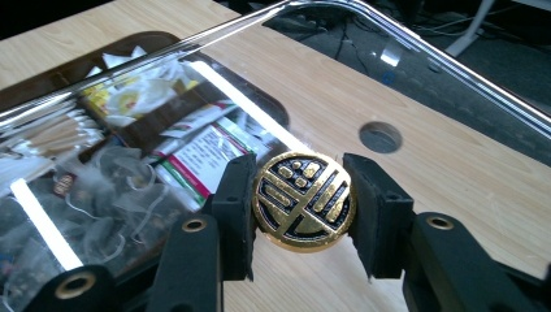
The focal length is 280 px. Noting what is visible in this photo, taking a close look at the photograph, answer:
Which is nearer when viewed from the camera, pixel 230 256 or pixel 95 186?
pixel 230 256

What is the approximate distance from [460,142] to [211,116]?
28.1 cm

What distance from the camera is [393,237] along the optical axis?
0.074 meters

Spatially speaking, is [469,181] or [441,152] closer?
[469,181]

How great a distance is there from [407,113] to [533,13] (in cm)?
191.3

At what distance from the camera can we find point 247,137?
256 millimetres

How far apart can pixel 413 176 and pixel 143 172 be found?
26.1 cm

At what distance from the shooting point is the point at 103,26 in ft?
1.573

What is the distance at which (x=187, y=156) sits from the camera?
0.815 ft

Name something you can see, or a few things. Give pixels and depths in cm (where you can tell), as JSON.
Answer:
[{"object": "sachets", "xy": [195, 147], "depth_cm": 25.2}, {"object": "clear lid", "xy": [195, 98]}]

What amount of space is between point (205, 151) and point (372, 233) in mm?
195

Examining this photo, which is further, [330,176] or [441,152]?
[441,152]

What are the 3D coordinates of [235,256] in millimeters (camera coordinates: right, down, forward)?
(-10, 27, 75)

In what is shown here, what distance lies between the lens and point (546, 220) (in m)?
0.265

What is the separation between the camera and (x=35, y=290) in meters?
0.178

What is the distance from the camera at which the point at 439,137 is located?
32.7 cm

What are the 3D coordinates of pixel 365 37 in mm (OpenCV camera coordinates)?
(537, -703, 1665)

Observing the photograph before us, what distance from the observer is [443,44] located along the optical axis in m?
1.599
